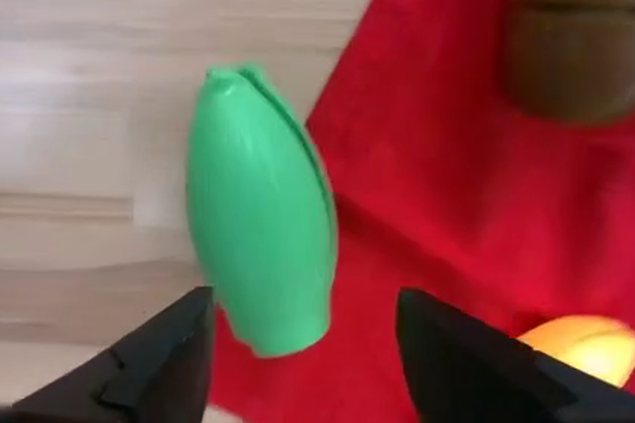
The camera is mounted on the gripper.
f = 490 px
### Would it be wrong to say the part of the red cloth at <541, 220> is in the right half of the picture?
No.

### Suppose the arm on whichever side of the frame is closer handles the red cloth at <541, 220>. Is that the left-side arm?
No.

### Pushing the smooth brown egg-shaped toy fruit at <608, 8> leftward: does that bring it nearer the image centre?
Yes.

